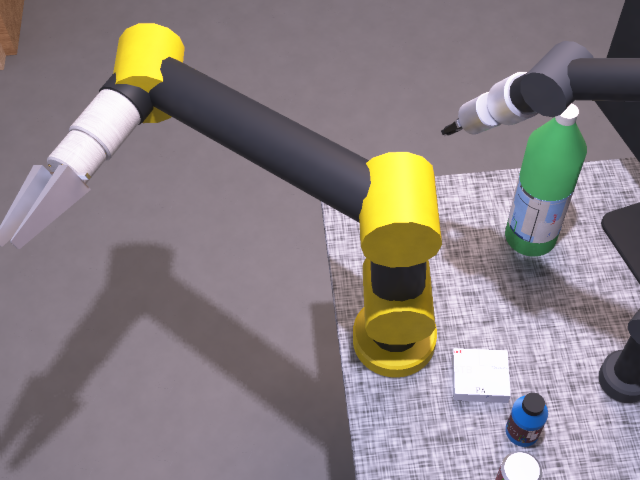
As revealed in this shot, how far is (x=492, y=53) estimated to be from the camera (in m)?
2.750

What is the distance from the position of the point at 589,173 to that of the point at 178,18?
67.20 inches

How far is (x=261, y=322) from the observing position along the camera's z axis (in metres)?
2.230

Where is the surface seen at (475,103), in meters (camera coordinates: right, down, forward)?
(0.190, -0.167, 1.080)

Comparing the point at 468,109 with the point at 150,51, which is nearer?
the point at 468,109

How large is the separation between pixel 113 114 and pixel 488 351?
66.2 cm

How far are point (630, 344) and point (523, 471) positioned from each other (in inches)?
10.12

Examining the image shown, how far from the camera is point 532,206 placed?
138.9 cm

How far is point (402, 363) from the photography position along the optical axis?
4.422ft

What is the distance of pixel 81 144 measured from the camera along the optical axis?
1217 mm

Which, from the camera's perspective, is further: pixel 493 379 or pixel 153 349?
pixel 153 349

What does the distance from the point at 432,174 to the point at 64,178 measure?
1.598 ft

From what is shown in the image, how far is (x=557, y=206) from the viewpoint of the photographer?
1.379m

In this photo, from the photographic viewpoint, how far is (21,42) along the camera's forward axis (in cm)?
283.4

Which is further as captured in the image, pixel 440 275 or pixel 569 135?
pixel 440 275

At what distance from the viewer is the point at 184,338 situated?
7.251ft

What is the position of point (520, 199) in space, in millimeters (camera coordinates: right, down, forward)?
(318, -64, 1405)

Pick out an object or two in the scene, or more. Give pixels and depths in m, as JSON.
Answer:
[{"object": "bottle", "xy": [546, 184], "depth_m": 1.335}]
